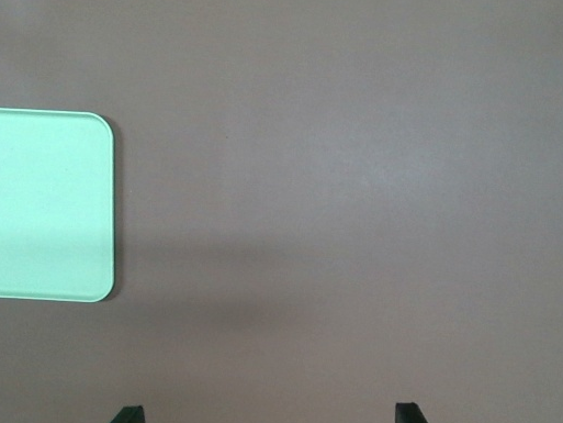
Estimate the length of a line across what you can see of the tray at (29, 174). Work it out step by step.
True size ≈ 26.6 cm
Edges: (29, 110), (29, 298)
Size in the image = 298 − 110 = 188 px
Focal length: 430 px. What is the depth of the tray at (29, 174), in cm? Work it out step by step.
Depth = focal length × true size / size in the image = 430 × 26.6 / 188 = 60.8 cm
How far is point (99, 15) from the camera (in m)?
0.565
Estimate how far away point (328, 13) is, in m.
0.561
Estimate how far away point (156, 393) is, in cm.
63.7
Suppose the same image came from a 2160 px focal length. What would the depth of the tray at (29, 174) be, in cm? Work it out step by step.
Depth = focal length × true size / size in the image = 2160 × 26.6 / 188 = 305.6 cm
